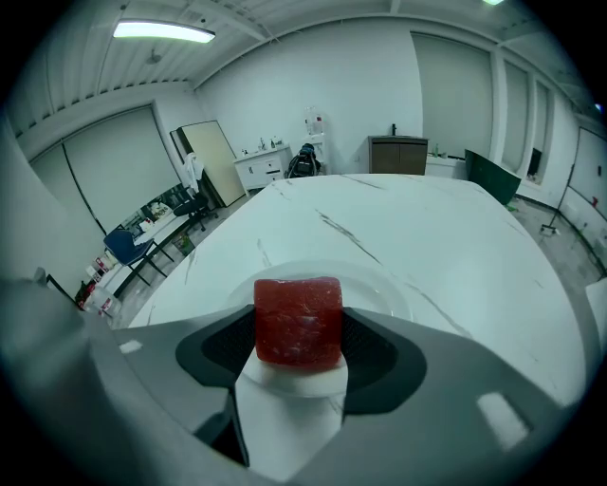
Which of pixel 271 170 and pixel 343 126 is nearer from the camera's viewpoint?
pixel 343 126

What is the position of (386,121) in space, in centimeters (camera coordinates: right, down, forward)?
(131.0, -184.3, 164.9)

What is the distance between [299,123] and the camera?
2115 millimetres

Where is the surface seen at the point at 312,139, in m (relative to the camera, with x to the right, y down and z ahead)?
(0.160, -1.563, 1.955)

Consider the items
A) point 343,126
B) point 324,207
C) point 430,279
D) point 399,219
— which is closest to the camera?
point 430,279

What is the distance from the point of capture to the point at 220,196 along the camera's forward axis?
2790mm

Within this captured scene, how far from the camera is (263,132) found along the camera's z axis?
239.0 centimetres

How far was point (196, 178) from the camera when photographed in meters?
1.995

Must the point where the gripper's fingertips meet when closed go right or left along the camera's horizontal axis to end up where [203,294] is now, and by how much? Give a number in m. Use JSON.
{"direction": "left", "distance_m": 0.132}

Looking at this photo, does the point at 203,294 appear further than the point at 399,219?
No

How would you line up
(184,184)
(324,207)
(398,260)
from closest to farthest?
(398,260), (324,207), (184,184)

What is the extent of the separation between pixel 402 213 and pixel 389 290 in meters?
0.166

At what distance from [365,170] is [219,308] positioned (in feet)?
9.157

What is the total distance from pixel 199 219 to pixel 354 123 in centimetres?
321.3

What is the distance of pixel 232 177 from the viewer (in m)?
3.000

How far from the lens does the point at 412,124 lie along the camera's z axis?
5.006 feet

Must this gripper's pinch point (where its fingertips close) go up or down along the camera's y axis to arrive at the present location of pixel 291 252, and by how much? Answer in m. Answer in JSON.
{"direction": "up", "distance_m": 0.035}

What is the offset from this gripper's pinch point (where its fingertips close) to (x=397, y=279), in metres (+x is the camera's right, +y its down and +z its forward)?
(0.113, -0.009, 0.032)

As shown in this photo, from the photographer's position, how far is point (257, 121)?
2272 mm

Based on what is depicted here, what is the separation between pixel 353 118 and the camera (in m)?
1.795

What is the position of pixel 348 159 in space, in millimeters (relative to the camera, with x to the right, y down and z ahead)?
(816, -1403, 2266)

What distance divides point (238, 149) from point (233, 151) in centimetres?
16.0

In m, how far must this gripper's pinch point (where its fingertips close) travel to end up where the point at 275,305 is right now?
0.017

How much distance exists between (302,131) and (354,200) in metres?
2.654

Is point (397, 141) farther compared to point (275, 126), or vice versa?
point (275, 126)

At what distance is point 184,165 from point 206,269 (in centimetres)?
299.6

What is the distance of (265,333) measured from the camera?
92 millimetres
